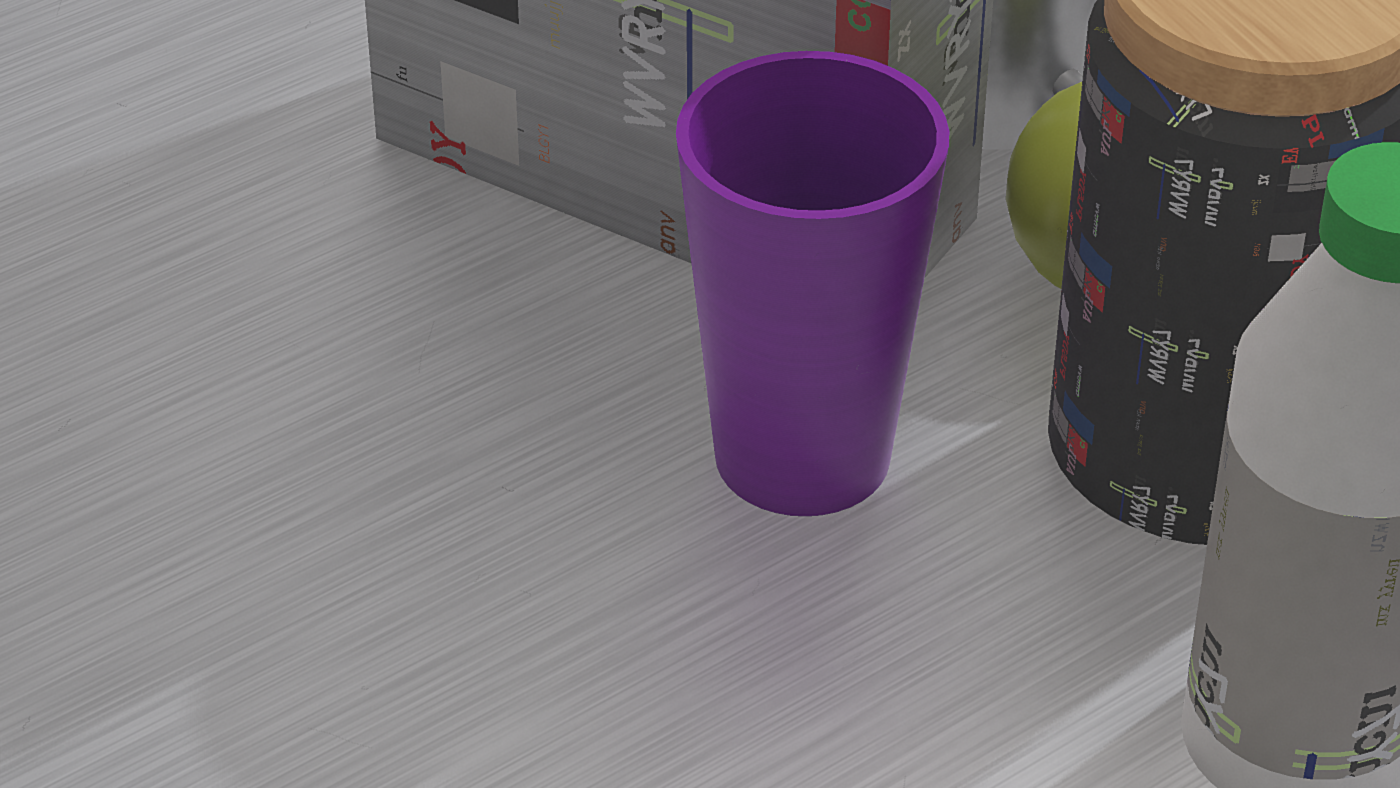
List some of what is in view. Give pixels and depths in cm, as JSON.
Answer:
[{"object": "cup", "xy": [808, 276], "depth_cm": 76.4}]

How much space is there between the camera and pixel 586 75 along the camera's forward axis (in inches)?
34.61

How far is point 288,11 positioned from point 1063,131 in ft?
0.862

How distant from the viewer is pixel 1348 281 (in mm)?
668

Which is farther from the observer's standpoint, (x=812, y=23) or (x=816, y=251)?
(x=812, y=23)

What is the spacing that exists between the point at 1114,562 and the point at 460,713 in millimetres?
170

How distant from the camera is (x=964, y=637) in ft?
2.614

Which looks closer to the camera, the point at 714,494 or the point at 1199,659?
the point at 1199,659

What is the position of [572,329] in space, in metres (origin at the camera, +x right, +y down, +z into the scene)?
(-0.035, -0.018, 0.882)

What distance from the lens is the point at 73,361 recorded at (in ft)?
2.860

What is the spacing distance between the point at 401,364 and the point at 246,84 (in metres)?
0.136

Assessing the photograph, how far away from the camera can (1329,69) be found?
0.718 m

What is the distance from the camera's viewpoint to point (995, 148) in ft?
3.085

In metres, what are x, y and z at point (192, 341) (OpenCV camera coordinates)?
(-0.137, -0.014, 0.878)

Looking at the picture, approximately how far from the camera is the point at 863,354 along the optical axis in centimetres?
78.8

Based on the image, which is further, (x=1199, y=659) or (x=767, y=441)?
(x=767, y=441)

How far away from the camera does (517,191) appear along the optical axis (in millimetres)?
923

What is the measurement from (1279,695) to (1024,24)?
253 mm
